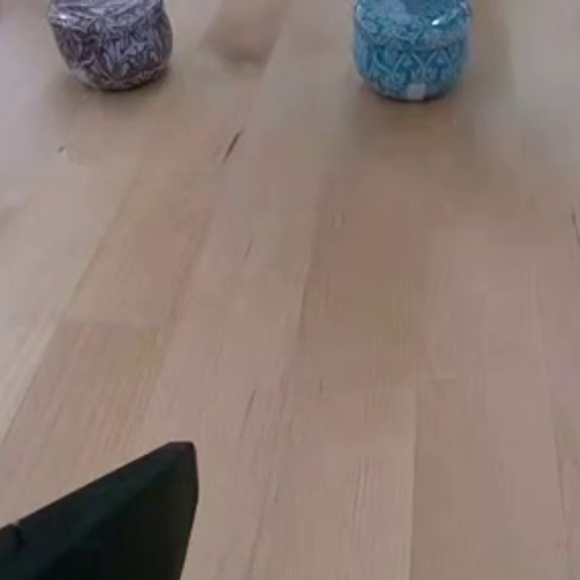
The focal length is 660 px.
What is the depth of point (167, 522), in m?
0.092
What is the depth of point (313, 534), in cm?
19.8
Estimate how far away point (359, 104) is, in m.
0.351
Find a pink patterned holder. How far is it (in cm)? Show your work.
Position in the image: (112, 33)
Opposite edges: (57, 45), (171, 45)
Size in pixels = 171 - 57 = 114 px
Real size ≈ 5.9 cm
Distance = focal length × real size / size in pixels = 660 × 5.9 / 114 = 34.2 cm
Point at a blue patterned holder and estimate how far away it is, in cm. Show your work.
Position in the image: (410, 31)
Opposite edges: (353, 50), (467, 50)
Size in pixels = 467 - 353 = 114 px
Real size ≈ 6.0 cm
Distance = focal length × real size / size in pixels = 660 × 6.0 / 114 = 34.7 cm
